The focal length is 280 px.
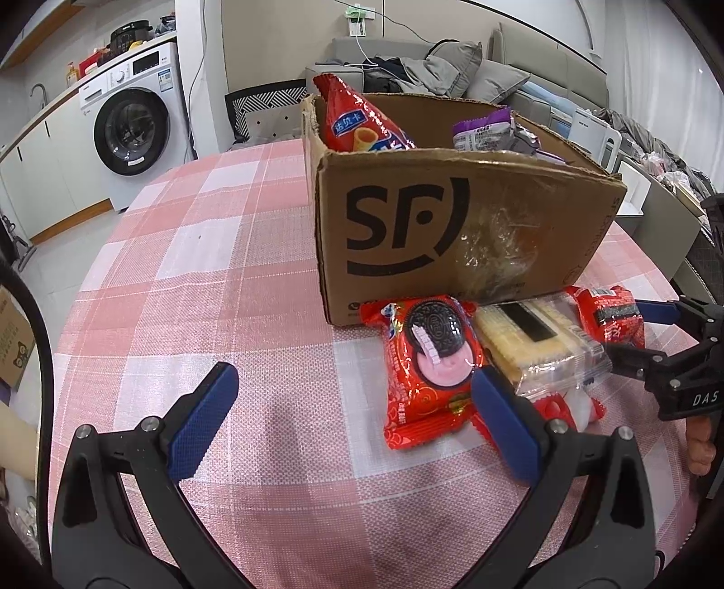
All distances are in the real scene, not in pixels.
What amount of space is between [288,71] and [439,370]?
2071 millimetres

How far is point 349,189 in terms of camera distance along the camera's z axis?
101mm

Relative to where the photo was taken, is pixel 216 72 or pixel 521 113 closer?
pixel 216 72

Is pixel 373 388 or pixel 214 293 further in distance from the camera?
pixel 214 293

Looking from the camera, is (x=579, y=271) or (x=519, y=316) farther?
(x=579, y=271)

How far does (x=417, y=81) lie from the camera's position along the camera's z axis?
1.147 metres

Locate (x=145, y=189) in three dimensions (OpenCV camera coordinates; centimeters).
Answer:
(-33.7, -15.1, 33.3)

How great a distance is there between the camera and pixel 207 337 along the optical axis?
16.1 centimetres

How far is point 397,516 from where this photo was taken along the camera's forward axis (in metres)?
0.093

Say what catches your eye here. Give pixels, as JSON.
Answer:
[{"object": "tap", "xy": [45, 97]}]

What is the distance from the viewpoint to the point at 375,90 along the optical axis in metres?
1.017

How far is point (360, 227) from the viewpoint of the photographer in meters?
0.114

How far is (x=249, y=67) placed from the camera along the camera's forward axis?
54.05 inches

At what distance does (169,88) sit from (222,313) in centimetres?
146.6

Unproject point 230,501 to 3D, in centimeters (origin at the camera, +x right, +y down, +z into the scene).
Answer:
(-6.1, 10.6, 9.4)

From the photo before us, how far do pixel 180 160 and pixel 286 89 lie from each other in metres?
0.895

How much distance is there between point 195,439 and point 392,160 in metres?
0.119

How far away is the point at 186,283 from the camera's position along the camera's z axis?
194mm
